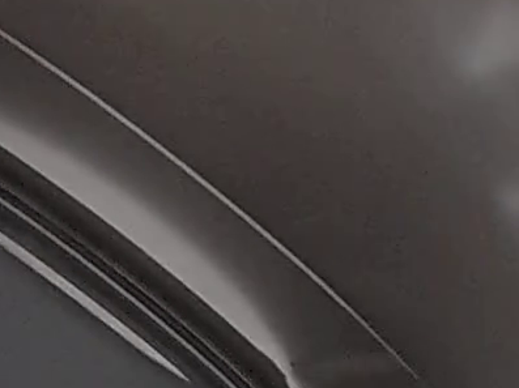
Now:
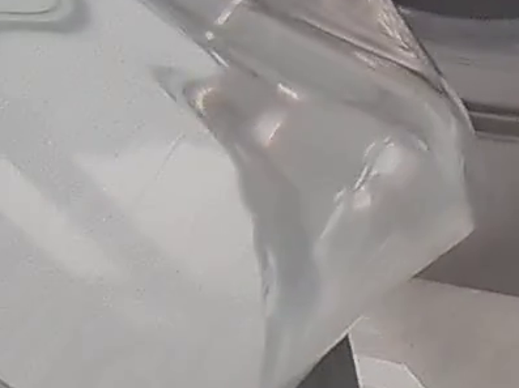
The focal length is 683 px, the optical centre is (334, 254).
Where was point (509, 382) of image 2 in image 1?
out of view
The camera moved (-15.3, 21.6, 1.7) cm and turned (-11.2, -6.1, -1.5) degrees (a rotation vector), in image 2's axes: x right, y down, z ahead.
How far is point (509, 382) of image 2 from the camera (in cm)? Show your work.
Same point in image 1: out of view, so can't triangulate
Depth by eye: about 59.6 cm
